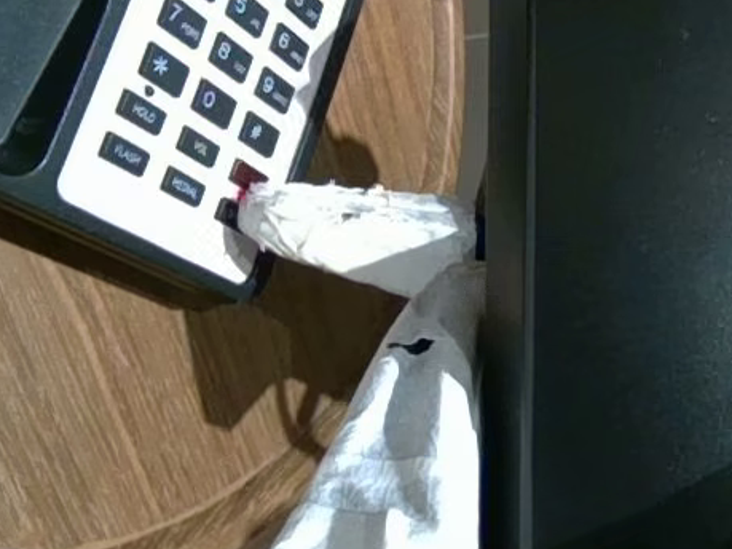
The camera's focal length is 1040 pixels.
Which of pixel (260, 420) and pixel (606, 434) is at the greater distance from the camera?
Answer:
pixel (260, 420)
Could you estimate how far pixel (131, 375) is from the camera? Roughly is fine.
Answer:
0.35 metres
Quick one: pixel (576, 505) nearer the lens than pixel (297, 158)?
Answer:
yep
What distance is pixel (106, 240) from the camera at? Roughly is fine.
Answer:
0.30 metres
